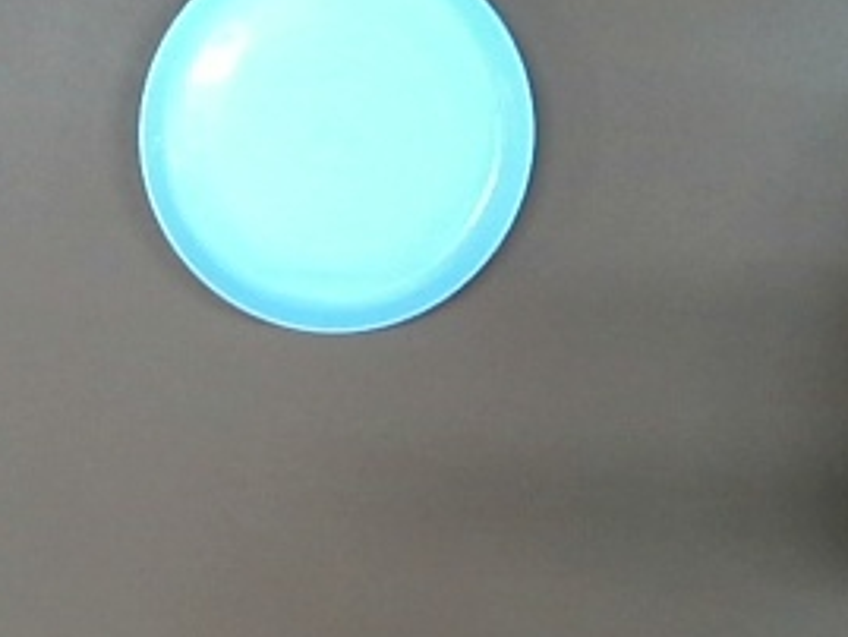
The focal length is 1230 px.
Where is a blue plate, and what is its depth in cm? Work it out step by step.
Pixel: (335, 96)
Endpoints: (140, 134), (534, 134)
Apparent span = 534 - 140 = 394 px
True span ≈ 18.6 cm
Depth = focal length * true span / apparent span = 1230 * 18.6 / 394 = 58.1 cm
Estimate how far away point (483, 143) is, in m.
0.583
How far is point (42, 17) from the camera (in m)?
0.591
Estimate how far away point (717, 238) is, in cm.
59.5
